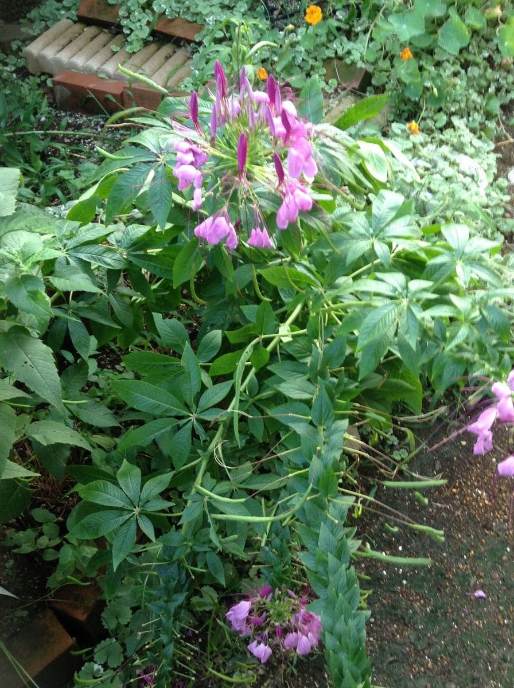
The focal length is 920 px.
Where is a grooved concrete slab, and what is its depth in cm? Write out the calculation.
Location: (103, 55)
Opposite edges: (28, 45), (190, 66)
Span in the image = √((190 - 28)² + (66 - 45)²) = 163 px
Real span ≈ 30.1 cm
Depth = focal length · real span / span in the image = 920 · 30.1 / 163 = 169.9 cm
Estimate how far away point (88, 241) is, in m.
1.073
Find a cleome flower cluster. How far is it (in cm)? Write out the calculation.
Location: (245, 161)
Opposite edges: (242, 68), (249, 245)
Span in the image = √((249 - 242)² + (245 - 68)²) = 177 px
Real span ≈ 18.9 cm
Depth = focal length · real span / span in the image = 920 · 18.9 / 177 = 98.2 cm
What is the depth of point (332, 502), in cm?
100.5
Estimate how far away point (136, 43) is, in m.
1.687
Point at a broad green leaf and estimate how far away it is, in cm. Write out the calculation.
Location: (148, 398)
Opposite edges: (112, 384), (185, 413)
Span in the image = √((185 - 112)² + (413 - 384)²) = 79 px
Real span ≈ 9.0 cm
Depth = focal length · real span / span in the image = 920 · 9.0 / 79 = 104.8 cm
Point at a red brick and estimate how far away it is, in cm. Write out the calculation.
Location: (87, 93)
Opposite edges: (54, 87), (123, 98)
Span in the image = √((123 - 54)² + (98 - 87)²) = 70 px
Real span ≈ 12.6 cm
Depth = focal length · real span / span in the image = 920 · 12.6 / 70 = 165.6 cm
